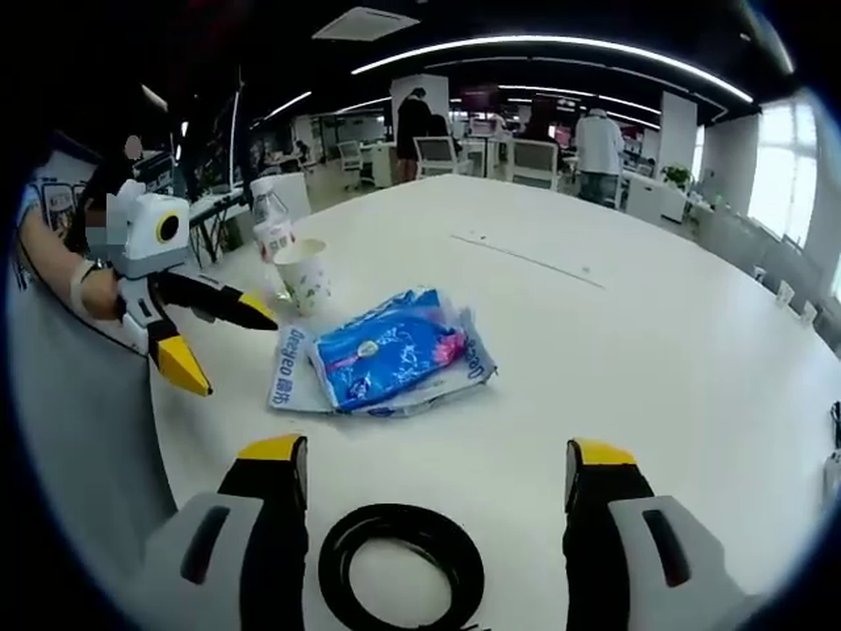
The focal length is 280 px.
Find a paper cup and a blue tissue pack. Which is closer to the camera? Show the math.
Paper cup: at (298, 263), depth ~ 28.0 cm
Blue tissue pack: at (369, 360), depth ~ 23.9 cm
Compare the depths: 23.9 < 28.0
Closer: blue tissue pack
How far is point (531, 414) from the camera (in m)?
0.217
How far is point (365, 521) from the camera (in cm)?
14.5
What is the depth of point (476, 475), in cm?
17.9
